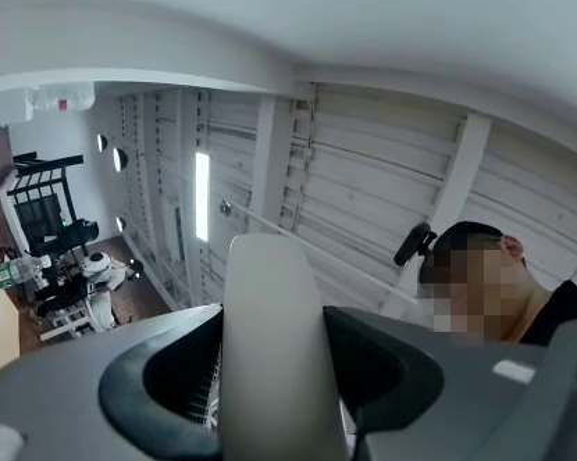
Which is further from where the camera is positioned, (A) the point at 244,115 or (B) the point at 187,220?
(B) the point at 187,220

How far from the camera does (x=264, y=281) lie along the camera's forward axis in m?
0.102

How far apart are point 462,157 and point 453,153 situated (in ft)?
0.723

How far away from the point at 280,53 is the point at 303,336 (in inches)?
63.03

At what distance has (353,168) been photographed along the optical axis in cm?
185.8

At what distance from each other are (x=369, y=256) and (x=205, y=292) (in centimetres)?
400.9

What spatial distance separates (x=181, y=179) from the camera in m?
3.373

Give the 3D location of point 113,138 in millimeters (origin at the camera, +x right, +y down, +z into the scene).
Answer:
(-4508, -2326, 4027)

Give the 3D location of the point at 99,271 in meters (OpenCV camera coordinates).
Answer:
(-2.491, 0.612, 2.166)

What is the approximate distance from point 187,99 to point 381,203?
3.221 m

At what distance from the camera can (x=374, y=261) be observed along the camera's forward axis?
2.036m

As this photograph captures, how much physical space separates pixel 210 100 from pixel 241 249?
3.355 metres

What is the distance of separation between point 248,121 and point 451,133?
84.66 inches

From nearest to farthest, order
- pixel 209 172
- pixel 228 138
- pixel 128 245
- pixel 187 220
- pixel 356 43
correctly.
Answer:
pixel 356 43
pixel 209 172
pixel 228 138
pixel 187 220
pixel 128 245

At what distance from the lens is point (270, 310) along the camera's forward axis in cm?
9.5

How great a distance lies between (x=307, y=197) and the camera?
2.262 m

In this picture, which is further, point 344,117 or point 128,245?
point 128,245

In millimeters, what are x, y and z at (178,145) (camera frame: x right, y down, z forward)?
(-1830, -1419, 3040)

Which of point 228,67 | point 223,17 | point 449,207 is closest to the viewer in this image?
point 223,17

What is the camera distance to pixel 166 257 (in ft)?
16.777

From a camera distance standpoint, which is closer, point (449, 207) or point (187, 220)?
point (449, 207)

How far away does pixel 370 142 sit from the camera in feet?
5.540

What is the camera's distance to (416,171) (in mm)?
1551
